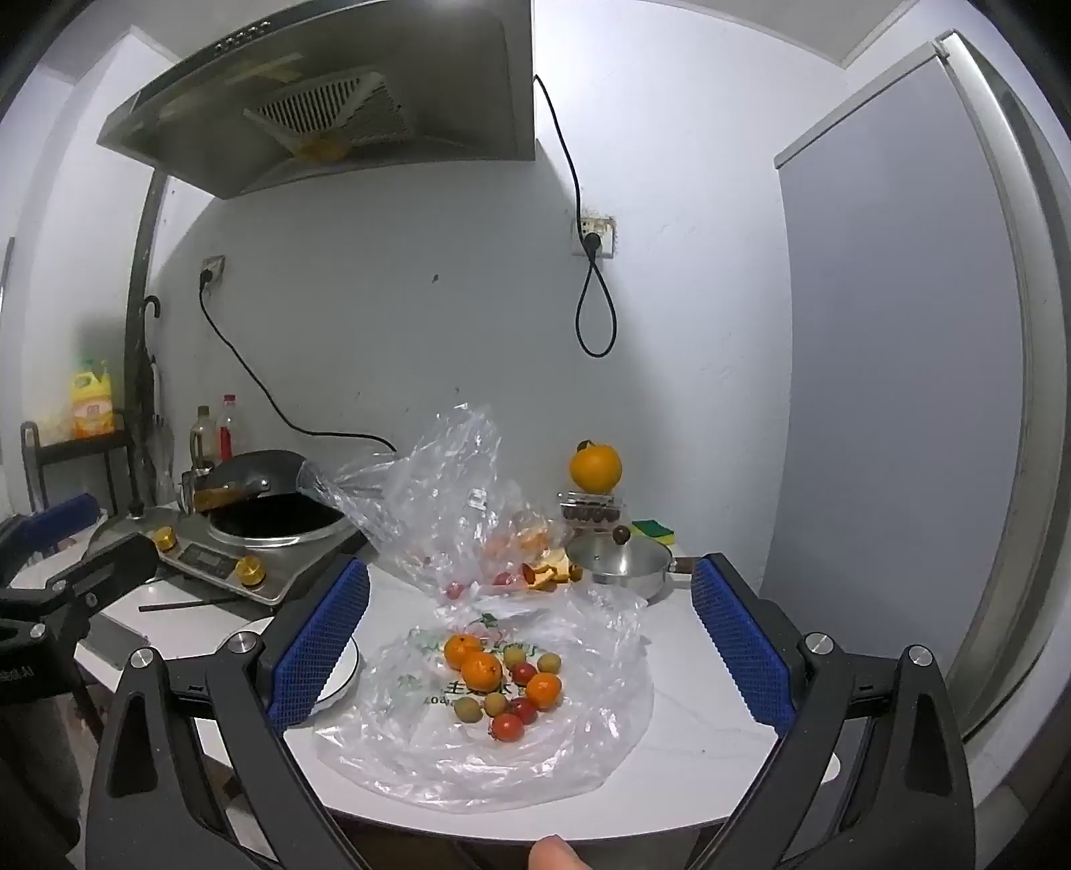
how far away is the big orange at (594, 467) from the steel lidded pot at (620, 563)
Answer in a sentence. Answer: The actual distance between the steel lidded pot and the big orange is close to 19.0 centimeters.
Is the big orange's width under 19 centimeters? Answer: Yes.
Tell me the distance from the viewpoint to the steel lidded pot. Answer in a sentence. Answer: From where the picture was taken, the steel lidded pot is about 61.5 centimeters away.
